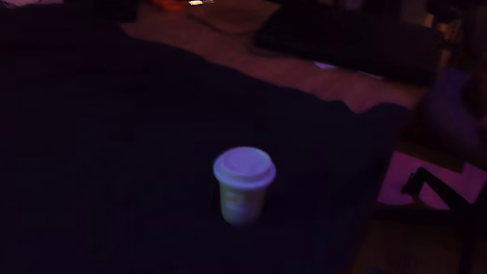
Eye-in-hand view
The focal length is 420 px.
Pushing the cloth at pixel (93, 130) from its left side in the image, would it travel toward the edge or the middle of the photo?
the middle
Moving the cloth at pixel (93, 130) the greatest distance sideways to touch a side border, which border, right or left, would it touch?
right
